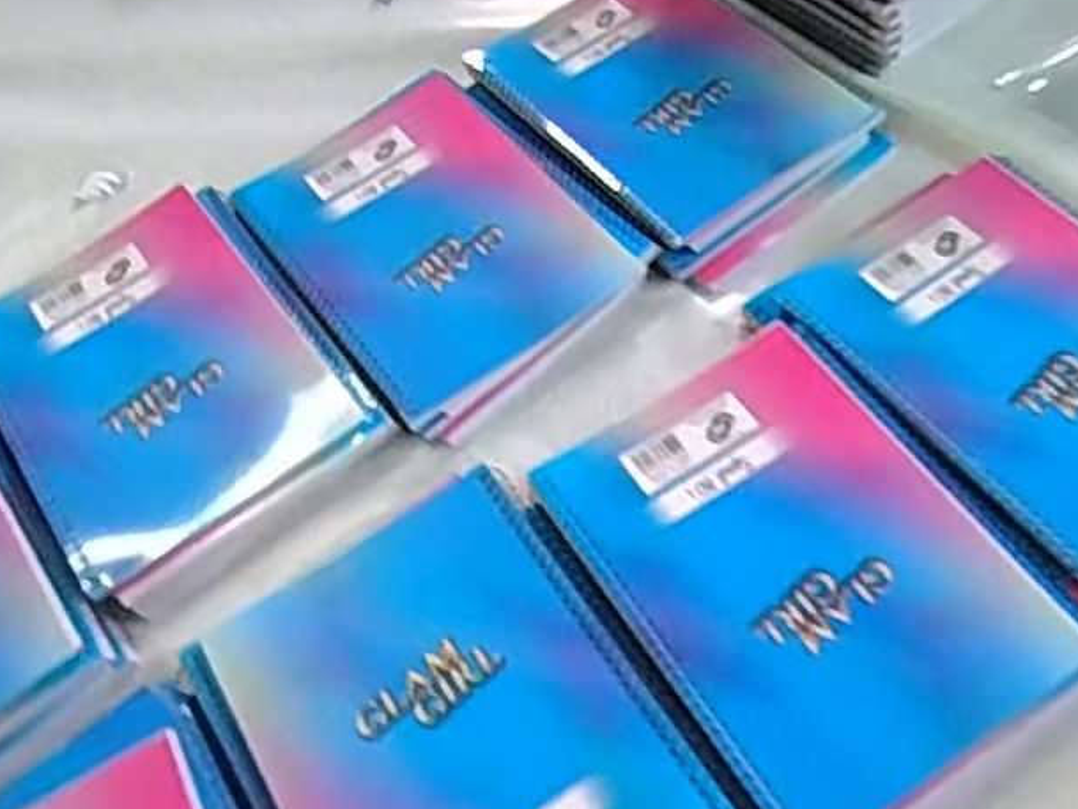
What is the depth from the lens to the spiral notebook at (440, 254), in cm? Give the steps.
Edges: (348, 124), (543, 365)
Real size across the view ≈ 17.0 cm
Size in the image = √((543 - 348)² + (365 - 124)²) = 310 px
Focal length ≈ 1130 px
Depth = focal length × real size / size in the image = 1130 × 17.0 / 310 = 62.0 cm
